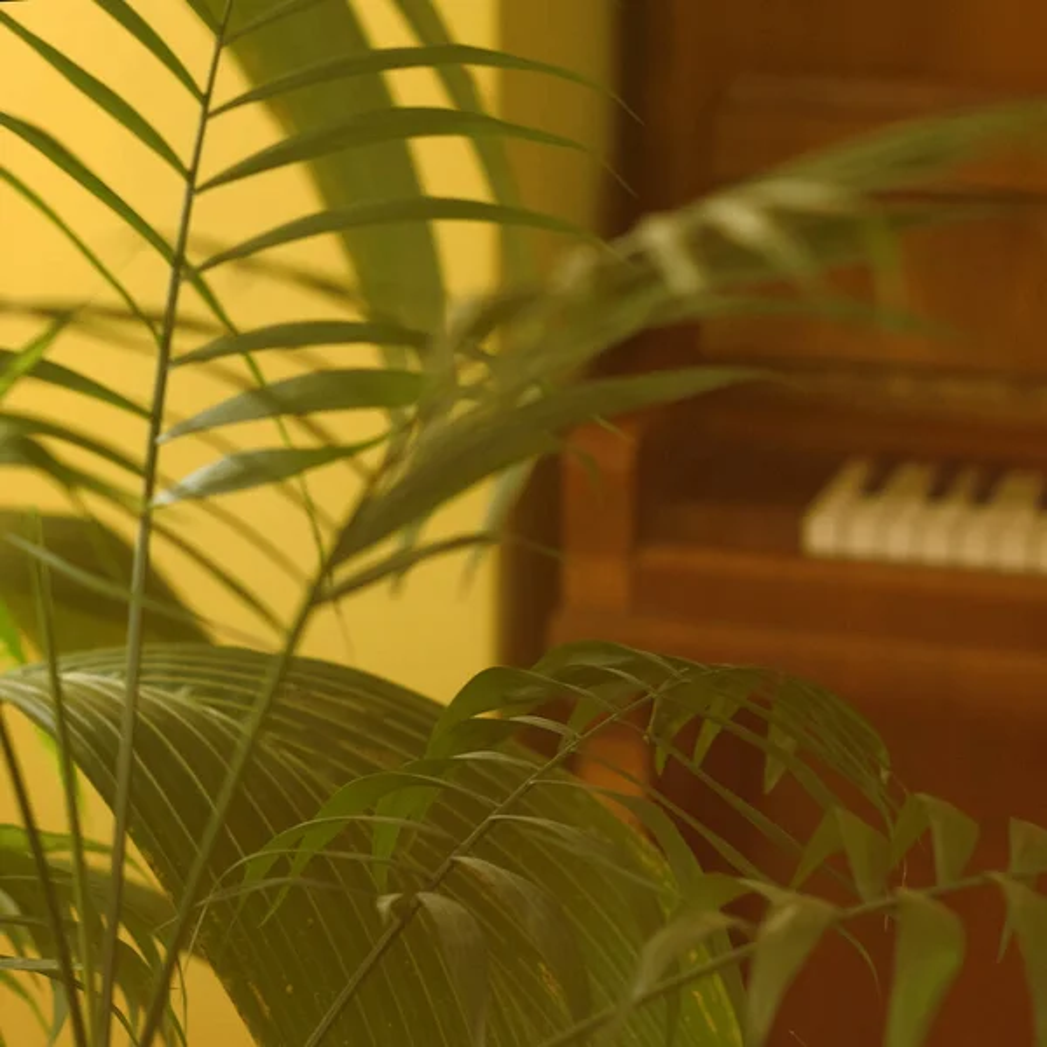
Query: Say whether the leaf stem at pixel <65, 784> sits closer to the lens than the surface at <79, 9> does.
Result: yes
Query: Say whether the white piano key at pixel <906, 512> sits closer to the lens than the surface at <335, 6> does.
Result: no
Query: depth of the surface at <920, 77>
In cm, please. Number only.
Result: 285.8
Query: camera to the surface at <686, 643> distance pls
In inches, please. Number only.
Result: 103.8
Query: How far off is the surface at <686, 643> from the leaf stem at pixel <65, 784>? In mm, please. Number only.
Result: 1112
